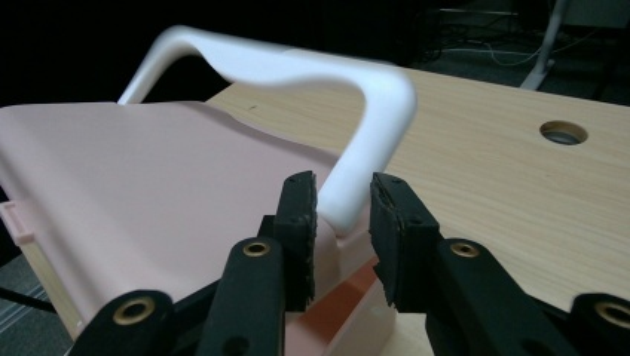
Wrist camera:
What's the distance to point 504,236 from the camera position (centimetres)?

Approximately 31.4 cm.

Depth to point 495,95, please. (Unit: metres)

Approximately 0.477 m.

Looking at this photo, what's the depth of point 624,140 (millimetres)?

Approximately 375 mm.

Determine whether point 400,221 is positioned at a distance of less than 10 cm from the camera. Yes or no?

Yes.

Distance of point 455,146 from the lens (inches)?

Approximately 16.3 in.

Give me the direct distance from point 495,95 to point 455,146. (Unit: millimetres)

Approximately 134 mm.

